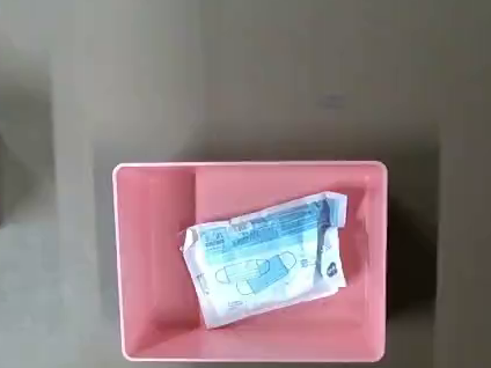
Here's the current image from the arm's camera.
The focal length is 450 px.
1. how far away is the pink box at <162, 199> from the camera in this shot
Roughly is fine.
It's roughly 25 in from the lens.
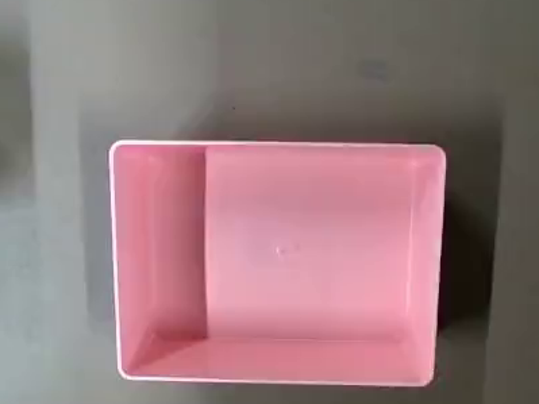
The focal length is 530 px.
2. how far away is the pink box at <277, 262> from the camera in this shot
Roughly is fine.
It's roughly 24 in from the lens.
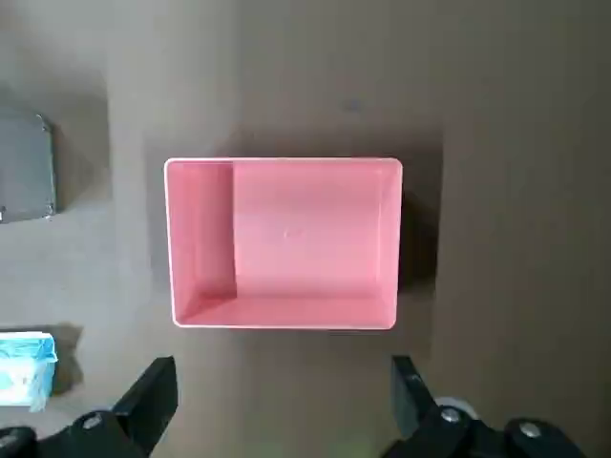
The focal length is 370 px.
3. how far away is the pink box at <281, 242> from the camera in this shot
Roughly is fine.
It's roughly 24 in from the lens.
